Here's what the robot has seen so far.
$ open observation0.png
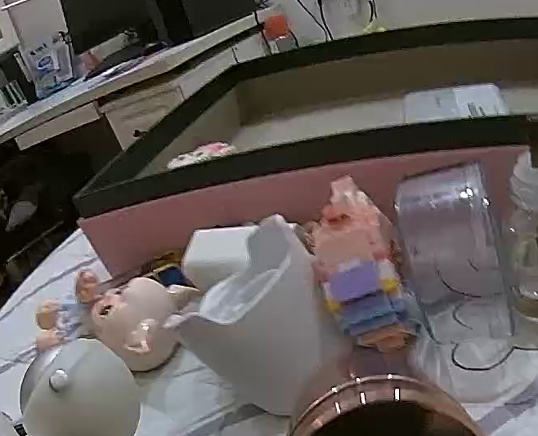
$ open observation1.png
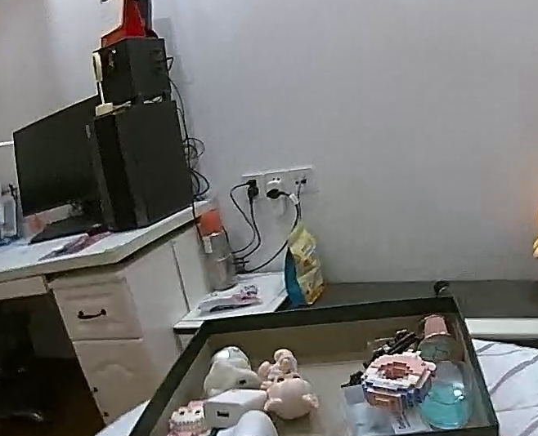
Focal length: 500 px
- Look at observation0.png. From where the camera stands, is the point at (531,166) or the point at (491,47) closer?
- It's the point at (531,166).
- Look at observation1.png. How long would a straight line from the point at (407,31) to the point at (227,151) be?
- My estimate is 69.2cm.
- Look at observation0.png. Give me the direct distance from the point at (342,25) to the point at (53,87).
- They're about 143.3cm apart.
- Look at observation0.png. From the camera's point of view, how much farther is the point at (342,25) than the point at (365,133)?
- Roughly 126.7cm.
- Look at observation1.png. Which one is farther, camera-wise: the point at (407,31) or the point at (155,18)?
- I'd go with the point at (155,18).
